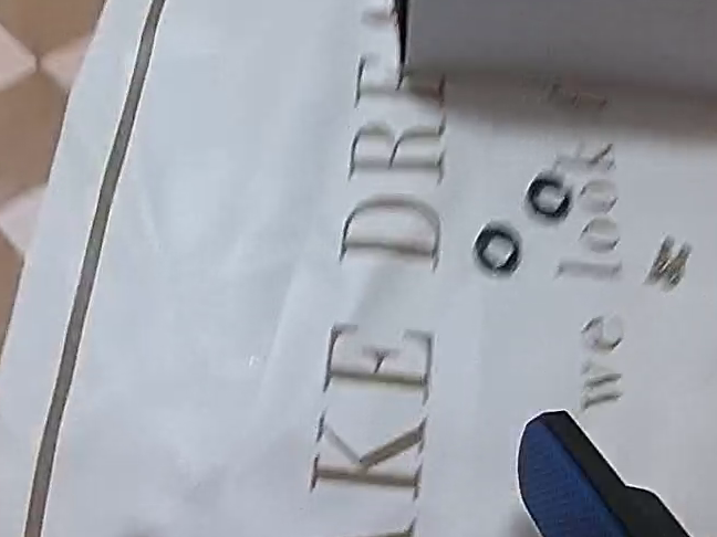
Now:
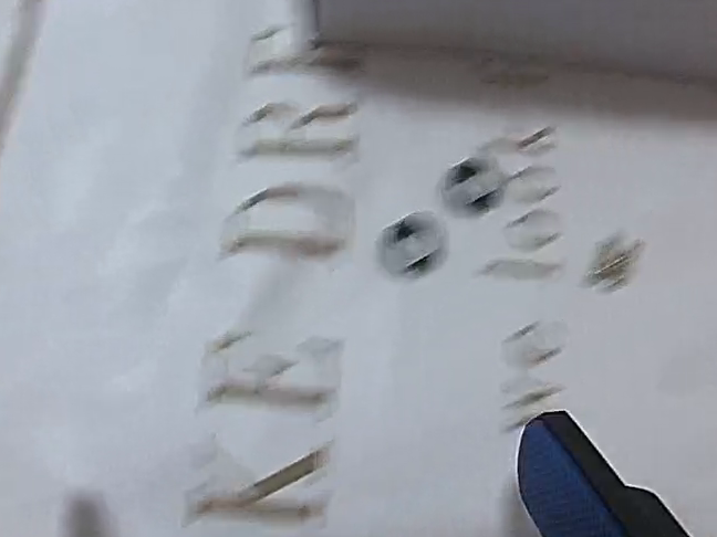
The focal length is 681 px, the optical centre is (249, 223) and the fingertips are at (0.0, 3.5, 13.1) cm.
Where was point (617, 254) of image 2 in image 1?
[673, 256]
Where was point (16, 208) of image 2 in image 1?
[136, 216]
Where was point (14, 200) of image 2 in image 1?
[134, 209]
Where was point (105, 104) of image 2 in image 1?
[220, 124]
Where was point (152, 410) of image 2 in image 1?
[273, 391]
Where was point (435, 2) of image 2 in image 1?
[511, 38]
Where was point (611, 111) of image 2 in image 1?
[664, 130]
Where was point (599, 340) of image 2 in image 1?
[657, 332]
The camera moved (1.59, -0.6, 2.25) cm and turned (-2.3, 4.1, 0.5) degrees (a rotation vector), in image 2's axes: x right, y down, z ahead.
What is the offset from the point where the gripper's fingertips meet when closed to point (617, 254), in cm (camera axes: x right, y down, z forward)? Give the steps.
Match in image 1: (673, 256)
Lens distortion: too large to triangulate
Depth by eye ≈ 15.9 cm
Right of the camera ≈ 9.6 cm
Down from the camera ≈ 0.8 cm
Offset = (right, down, depth) - fingertips = (9.6, 0.8, 15.9) - (0.0, 3.5, 13.1) = (9.6, -2.7, 2.8) cm
Would the fingertips close on that exact spot? no
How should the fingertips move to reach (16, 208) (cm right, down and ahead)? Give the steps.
Match in image 1: (136, 216)
Lens distortion: too large to triangulate
Depth by eye ≈ 17.6 cm
Right of the camera ≈ -6.3 cm
Down from the camera ≈ -0.4 cm
Offset = (right, down, depth) - fingertips = (-6.3, -0.4, 17.6) - (0.0, 3.5, 13.1) = (-6.3, -3.9, 4.5) cm
Would the fingertips close on that exact spot? no
